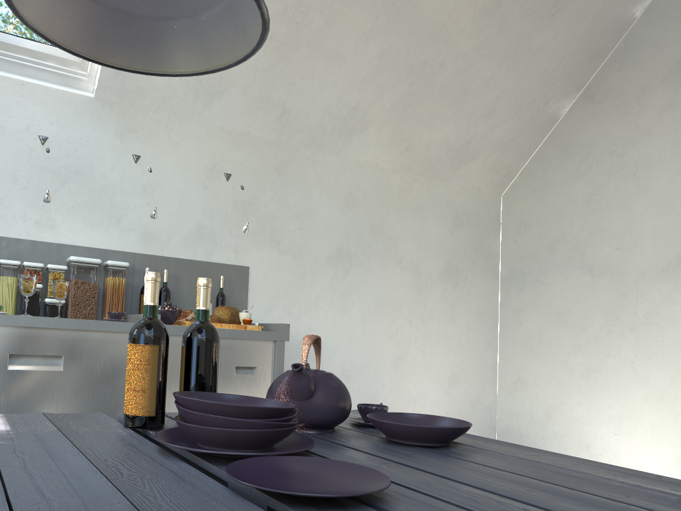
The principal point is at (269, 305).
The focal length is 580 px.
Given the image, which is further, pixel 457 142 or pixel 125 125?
pixel 457 142

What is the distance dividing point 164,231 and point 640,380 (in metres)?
3.30

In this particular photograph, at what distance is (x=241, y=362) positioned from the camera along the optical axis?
3198mm

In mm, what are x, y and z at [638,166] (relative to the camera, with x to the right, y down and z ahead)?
(2574, -965, 4036)

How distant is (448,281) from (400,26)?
1.98m

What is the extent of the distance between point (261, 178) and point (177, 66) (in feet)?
9.12

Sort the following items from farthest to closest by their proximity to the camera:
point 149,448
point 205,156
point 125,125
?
point 205,156 → point 125,125 → point 149,448

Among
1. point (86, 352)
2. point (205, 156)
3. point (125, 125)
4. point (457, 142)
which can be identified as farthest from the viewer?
point (457, 142)

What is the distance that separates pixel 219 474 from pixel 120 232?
2.74 m

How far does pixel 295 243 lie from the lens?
4.03 metres

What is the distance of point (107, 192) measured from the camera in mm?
3421

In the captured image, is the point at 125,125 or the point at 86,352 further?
the point at 125,125

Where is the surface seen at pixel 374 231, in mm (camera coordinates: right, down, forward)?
(802, -549, 4362)

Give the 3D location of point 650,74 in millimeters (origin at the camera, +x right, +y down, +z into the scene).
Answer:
(2647, -1585, 4004)

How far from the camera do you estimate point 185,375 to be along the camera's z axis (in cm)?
133

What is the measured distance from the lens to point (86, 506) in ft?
2.27

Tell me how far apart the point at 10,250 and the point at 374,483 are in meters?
2.85

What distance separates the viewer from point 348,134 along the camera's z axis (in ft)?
13.5

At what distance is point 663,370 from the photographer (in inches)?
150

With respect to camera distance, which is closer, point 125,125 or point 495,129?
point 125,125

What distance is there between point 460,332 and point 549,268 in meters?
0.85

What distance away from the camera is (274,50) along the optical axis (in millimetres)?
3513

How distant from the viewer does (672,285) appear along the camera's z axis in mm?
3792
